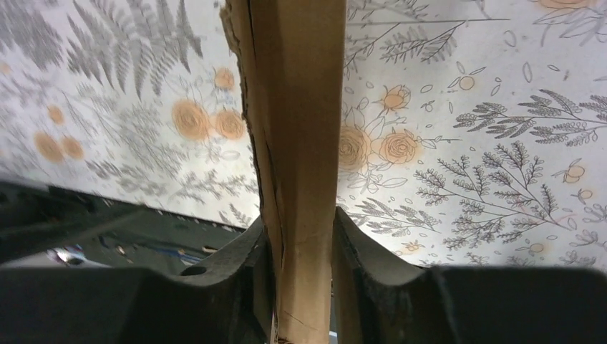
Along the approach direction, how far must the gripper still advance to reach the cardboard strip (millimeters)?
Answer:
approx. 14 mm
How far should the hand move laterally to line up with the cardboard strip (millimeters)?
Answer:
6 mm to the left
